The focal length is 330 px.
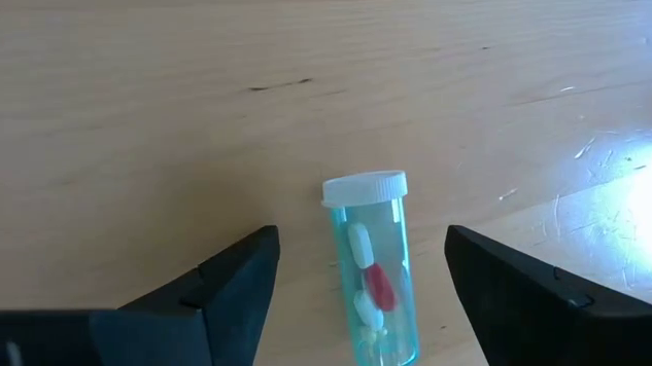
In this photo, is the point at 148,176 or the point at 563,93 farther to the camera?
the point at 563,93

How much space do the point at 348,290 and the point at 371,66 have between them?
0.261 ft

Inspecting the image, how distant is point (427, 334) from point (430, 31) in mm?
118

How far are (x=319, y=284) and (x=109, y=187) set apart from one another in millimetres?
71

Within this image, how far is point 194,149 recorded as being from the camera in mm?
101

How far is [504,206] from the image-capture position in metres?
0.141

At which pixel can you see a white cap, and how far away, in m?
(364,189), 0.104 m

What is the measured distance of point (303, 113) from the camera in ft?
0.367

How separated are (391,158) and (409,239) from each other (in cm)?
3.1

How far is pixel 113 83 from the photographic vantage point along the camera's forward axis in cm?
9.4

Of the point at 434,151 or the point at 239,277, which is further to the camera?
the point at 434,151

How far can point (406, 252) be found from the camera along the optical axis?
0.122 meters

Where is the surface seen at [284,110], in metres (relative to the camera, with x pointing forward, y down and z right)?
(0.110, -0.024, -0.013)

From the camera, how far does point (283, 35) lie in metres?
0.109

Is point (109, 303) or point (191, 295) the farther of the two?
point (109, 303)

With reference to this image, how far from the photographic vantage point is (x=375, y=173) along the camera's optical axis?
119 mm

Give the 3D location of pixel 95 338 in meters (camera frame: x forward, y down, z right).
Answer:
(0.039, 0.018, -0.027)

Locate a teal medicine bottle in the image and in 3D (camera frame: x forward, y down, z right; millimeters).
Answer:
(371, 273), at (111, 30, 15)

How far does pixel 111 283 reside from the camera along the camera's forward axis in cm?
9.5
